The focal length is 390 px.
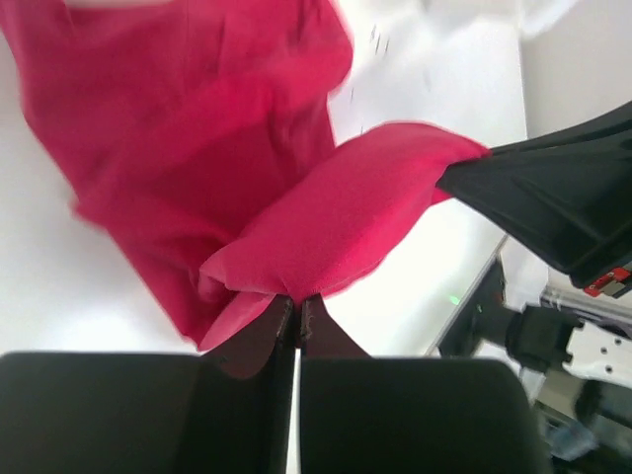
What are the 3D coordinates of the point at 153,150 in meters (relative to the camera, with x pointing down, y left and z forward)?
(-0.054, 0.097, 0.231)

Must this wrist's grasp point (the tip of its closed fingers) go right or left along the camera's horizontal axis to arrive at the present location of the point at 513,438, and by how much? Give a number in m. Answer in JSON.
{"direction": "right", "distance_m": 0.021}

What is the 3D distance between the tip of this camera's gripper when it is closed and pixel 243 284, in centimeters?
2.4

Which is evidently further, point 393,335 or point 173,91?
point 393,335

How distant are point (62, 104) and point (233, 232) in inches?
4.86

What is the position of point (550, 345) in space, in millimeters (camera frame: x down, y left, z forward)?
(139, -312, 511)

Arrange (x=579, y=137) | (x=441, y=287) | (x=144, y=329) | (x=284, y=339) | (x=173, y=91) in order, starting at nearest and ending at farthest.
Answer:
(x=284, y=339) → (x=579, y=137) → (x=173, y=91) → (x=144, y=329) → (x=441, y=287)

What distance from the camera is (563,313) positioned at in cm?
52.2

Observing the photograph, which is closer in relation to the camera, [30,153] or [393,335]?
[30,153]

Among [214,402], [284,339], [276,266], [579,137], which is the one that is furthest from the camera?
[579,137]

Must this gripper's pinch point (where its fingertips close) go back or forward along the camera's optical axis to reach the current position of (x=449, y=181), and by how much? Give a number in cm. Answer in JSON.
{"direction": "forward", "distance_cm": 4.6}

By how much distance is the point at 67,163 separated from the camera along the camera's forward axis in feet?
0.69

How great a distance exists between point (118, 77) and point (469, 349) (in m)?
0.59

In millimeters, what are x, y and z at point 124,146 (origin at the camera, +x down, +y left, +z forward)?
(-54, 110, 221)

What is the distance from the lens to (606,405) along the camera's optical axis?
3.83m

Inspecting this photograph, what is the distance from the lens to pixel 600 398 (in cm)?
365.4

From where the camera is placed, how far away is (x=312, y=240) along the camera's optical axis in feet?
0.50

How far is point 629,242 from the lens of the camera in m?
0.17

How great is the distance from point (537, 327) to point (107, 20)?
581 mm

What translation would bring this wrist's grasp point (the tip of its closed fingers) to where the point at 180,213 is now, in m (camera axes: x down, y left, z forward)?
(-0.034, 0.082, 0.100)

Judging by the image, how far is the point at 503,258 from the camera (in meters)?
0.66

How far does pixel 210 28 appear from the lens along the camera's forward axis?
9.47 inches

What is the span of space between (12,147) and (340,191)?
6.61 inches

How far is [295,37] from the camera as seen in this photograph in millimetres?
283

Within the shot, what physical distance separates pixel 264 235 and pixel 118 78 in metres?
0.13

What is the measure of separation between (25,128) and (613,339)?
61.0 centimetres

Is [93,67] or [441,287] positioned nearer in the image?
[93,67]
